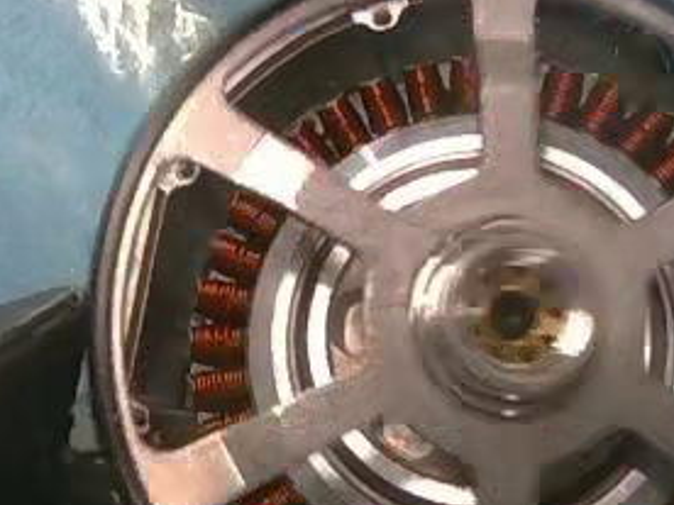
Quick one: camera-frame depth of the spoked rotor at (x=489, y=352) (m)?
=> 0.102 meters, roughly.
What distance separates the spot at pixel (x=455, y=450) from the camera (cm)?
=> 10.2 centimeters.
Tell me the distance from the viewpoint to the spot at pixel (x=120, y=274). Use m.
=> 0.109 meters.
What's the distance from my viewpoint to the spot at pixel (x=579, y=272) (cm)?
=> Its depth is about 10.2 centimeters.
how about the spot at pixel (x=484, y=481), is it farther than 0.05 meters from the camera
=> Yes.
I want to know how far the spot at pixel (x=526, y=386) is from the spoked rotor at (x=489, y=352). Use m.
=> roughly 0.005 meters
